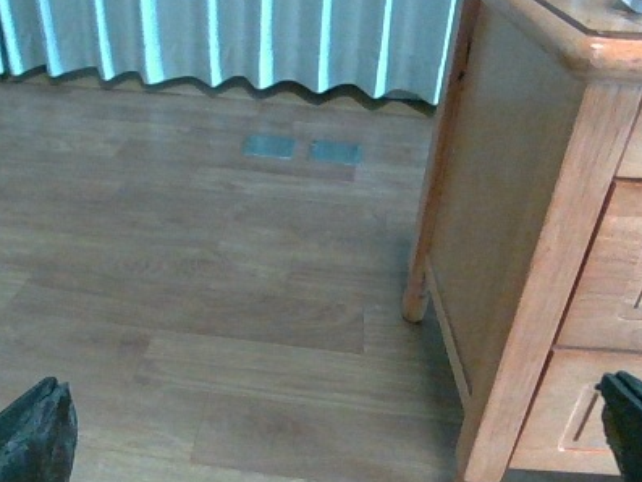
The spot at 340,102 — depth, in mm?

1927 mm.

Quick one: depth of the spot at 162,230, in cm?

119.1 cm.

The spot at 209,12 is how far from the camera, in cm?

181.2 cm.

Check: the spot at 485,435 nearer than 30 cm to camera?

Nope.

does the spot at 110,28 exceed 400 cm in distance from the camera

Nope.

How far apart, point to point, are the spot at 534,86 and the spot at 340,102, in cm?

143.9 cm.

